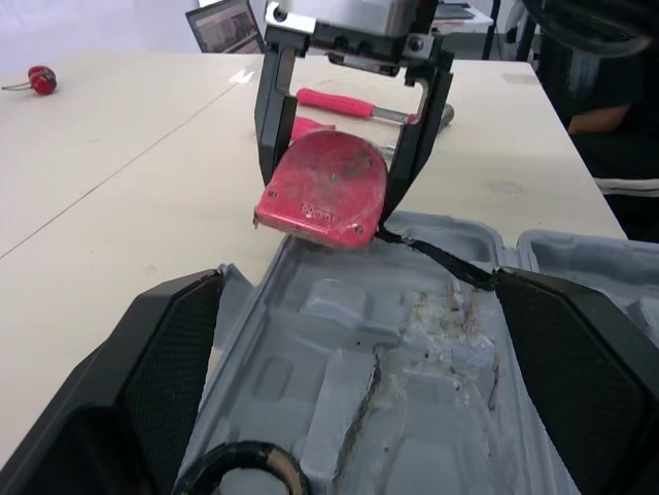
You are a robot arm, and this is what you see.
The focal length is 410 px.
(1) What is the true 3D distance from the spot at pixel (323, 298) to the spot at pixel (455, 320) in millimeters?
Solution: 64
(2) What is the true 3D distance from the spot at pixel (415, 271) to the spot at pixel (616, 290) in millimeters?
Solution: 105
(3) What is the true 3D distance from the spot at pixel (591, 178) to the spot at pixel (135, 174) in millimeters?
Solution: 388
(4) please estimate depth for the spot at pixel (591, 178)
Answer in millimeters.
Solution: 326
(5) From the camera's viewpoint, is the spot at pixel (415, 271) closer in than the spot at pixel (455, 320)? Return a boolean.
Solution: false
